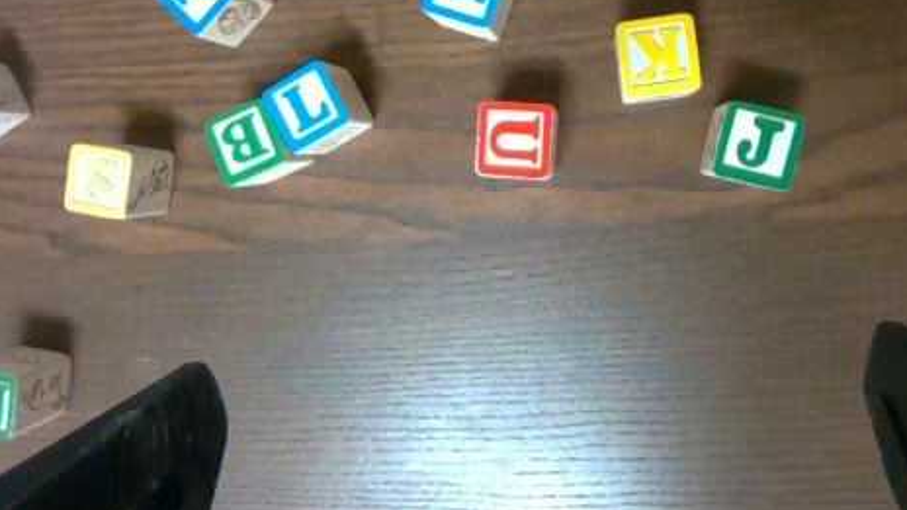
1. With the photo rotated by one half turn, is the yellow cube at column 655, row 42 to the right or left of the red-framed cube at column 517, row 127?
left
2. Would it be a mistake to describe the yellow cube at column 655, row 42 as being to the right of the red-framed cube at column 517, row 127 in this photo?
no
